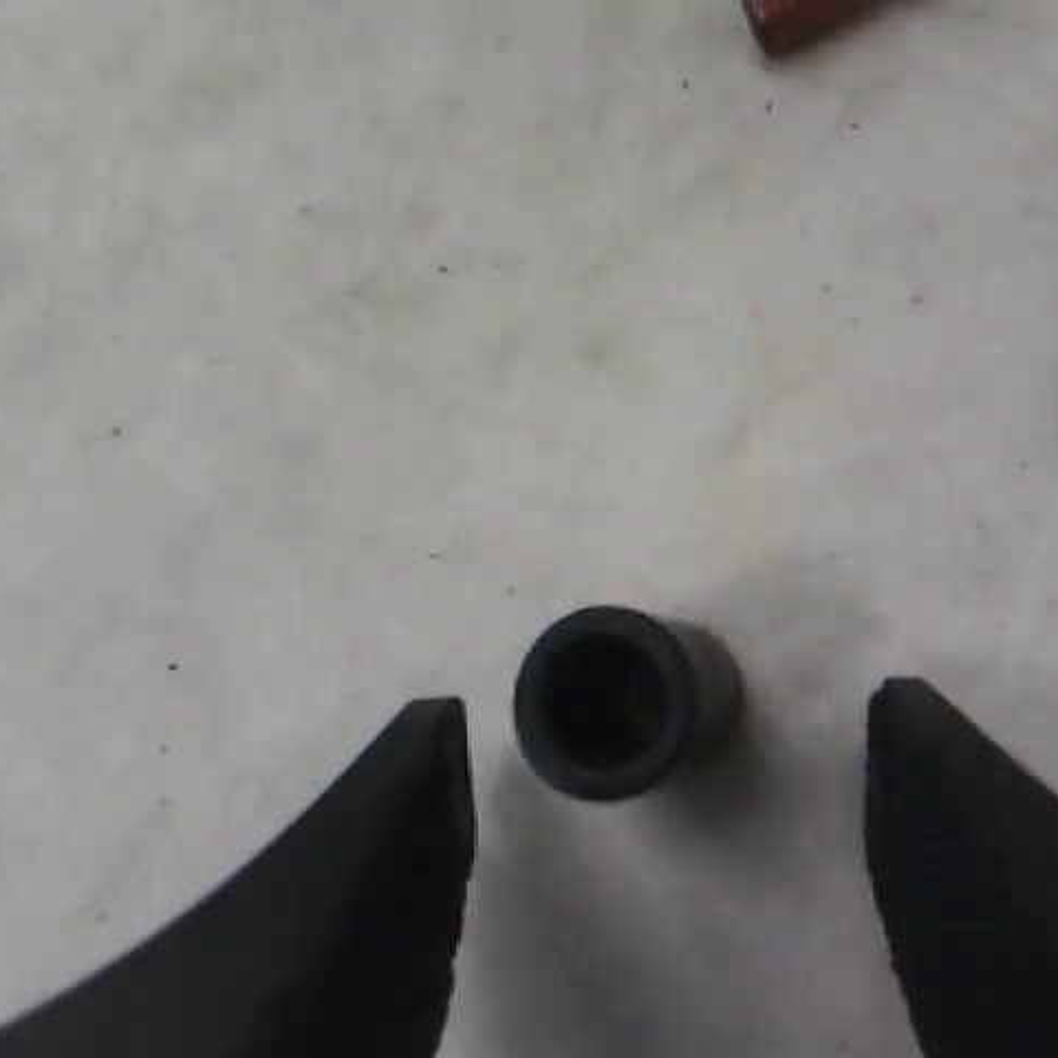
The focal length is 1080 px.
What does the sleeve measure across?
To fit around the sleeve, the fingers should spread 1.9 cm.
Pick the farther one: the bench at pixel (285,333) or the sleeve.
Of the pair the bench and the sleeve, the one farther out is the bench.
